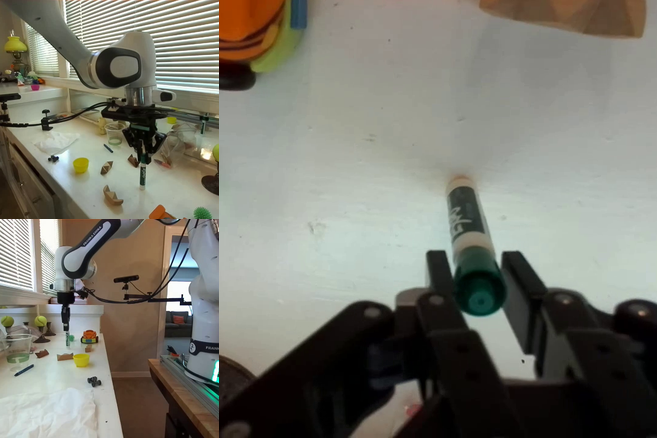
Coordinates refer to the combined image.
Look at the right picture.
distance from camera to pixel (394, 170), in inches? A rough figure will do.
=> It's roughly 10 in from the lens.
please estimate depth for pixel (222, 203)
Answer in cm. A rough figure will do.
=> Pixel (222, 203) sits about 26 cm away.
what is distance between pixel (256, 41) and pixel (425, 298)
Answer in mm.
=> 135 mm
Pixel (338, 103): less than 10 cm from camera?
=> No.
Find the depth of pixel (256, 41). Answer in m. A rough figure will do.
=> About 0.18 m from the camera.
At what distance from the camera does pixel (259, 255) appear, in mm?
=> Pixel (259, 255) sits about 269 mm away.
